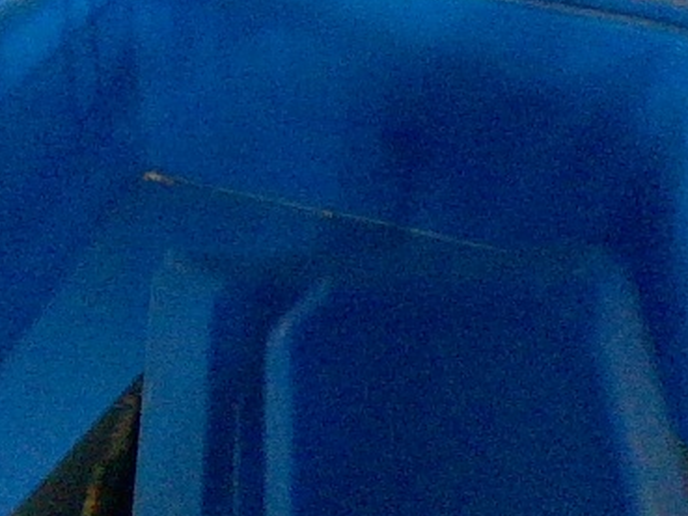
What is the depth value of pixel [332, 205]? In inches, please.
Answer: 18.3 in
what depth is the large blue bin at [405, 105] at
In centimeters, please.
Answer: 41.6 cm
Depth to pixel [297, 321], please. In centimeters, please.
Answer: 6.7 cm
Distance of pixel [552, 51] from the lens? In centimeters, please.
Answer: 38.3 cm
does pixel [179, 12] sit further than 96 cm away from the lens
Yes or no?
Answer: no
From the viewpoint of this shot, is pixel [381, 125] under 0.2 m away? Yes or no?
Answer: no
